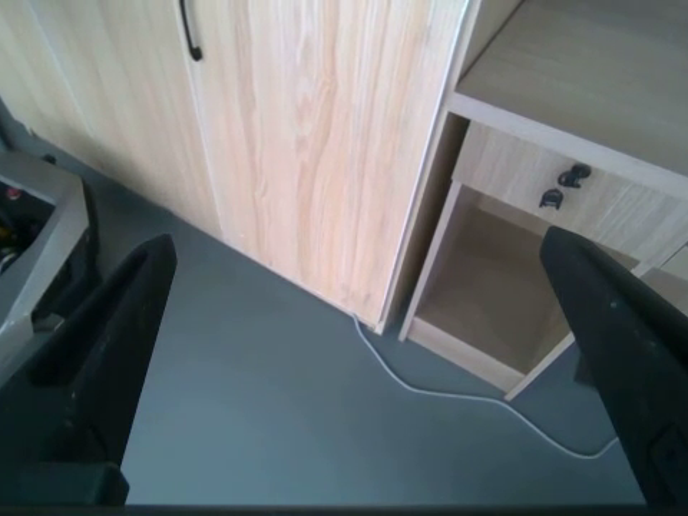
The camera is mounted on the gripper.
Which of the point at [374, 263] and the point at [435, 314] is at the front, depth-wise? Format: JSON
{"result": "point at [374, 263]"}
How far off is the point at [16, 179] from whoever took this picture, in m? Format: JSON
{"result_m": 0.981}
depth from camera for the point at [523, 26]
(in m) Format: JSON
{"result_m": 0.690}
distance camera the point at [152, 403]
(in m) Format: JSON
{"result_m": 0.982}
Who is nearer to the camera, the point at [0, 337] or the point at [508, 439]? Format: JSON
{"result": "point at [0, 337]"}
